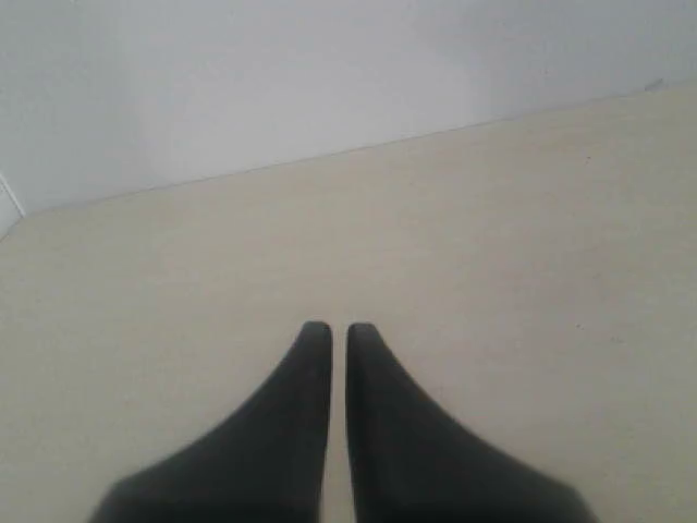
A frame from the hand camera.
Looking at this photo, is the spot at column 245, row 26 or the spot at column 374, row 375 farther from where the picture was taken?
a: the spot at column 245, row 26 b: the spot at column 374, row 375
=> a
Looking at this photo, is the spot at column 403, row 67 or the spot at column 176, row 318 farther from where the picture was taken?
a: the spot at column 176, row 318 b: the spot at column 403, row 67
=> b
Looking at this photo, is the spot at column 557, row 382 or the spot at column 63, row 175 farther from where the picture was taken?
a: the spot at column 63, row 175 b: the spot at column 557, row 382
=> a
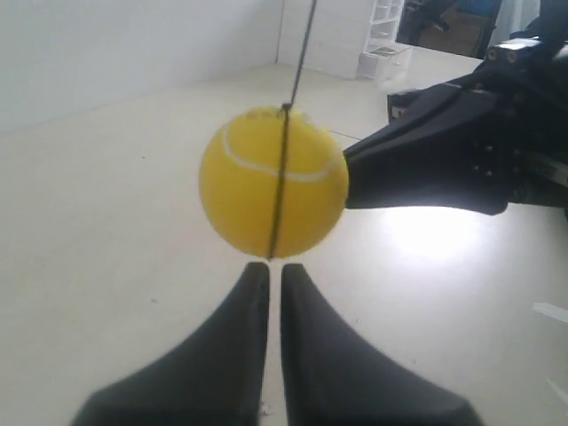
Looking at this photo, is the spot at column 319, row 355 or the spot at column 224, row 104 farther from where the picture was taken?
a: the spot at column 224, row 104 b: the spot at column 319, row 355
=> a
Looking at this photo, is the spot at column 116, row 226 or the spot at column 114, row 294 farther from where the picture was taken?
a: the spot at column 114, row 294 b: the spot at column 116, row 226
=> b
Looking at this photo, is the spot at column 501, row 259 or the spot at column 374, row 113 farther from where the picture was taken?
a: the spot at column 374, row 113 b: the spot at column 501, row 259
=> a
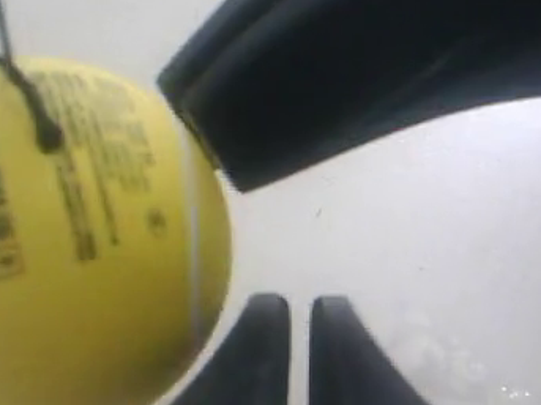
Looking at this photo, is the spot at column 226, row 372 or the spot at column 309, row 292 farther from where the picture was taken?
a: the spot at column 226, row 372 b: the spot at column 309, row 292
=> b
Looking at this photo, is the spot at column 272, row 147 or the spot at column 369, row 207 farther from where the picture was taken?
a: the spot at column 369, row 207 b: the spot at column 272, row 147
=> a
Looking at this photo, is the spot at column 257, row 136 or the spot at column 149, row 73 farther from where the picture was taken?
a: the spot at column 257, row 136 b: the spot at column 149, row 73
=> b
